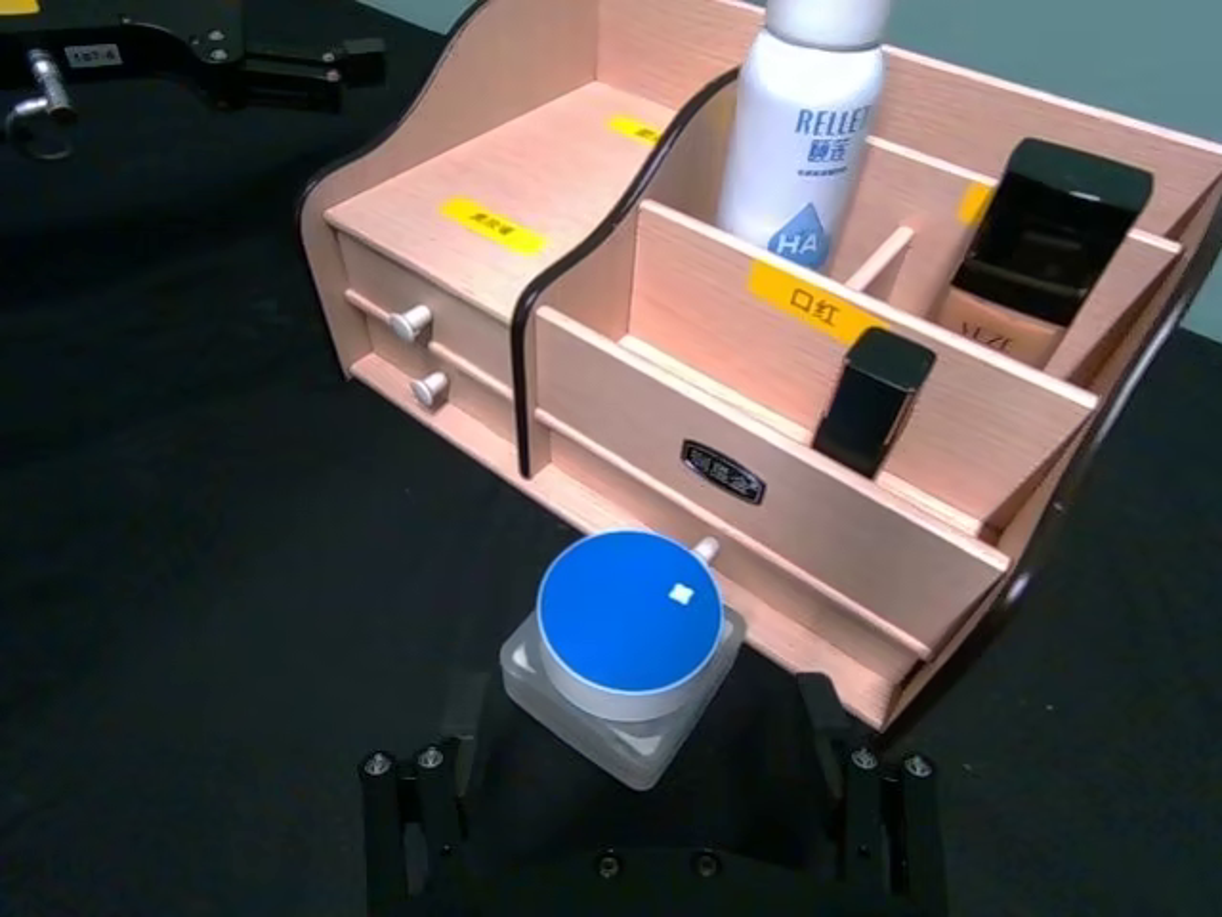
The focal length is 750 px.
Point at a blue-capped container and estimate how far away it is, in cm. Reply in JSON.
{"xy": [631, 640], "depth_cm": 20.9}
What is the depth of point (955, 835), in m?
0.23
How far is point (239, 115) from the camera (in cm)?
51.3
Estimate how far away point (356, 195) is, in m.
0.30
